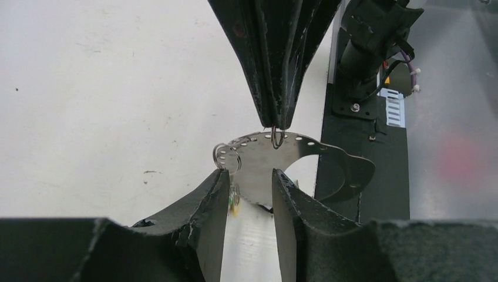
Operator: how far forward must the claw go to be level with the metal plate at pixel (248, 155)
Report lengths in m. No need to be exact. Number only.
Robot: 0.02
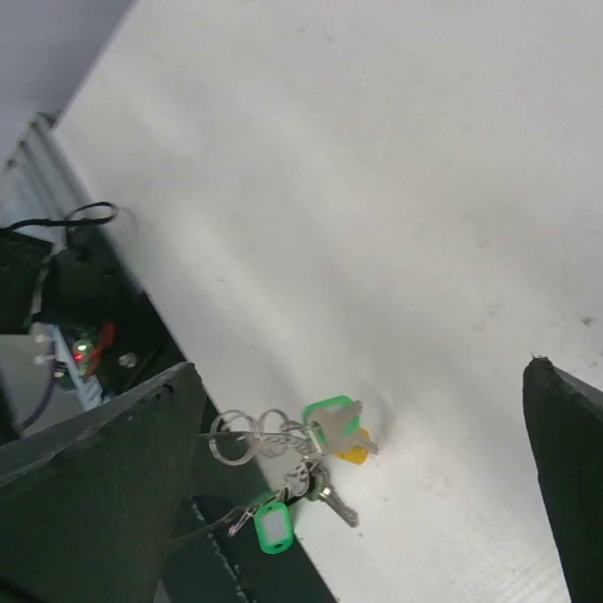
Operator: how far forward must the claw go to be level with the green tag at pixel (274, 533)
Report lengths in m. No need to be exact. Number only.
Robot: 0.03
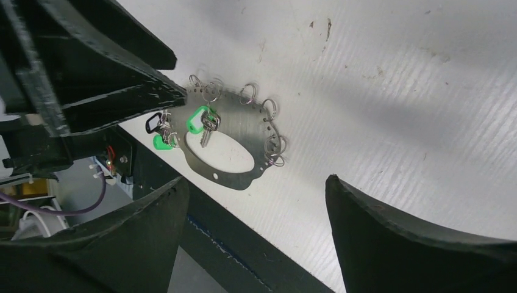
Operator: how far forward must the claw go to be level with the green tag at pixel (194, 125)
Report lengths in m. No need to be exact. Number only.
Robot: 0.16
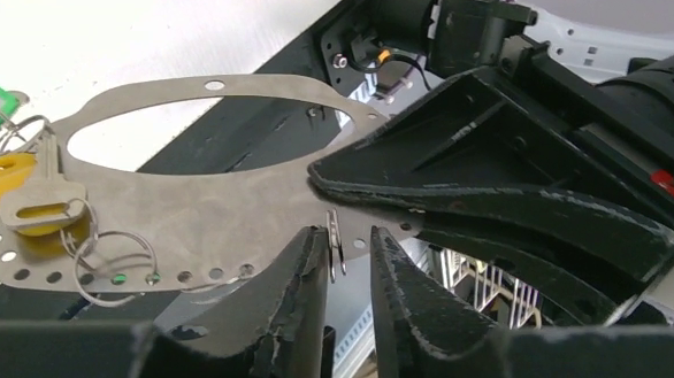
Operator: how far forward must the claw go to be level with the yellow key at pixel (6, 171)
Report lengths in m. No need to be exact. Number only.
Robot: 0.03
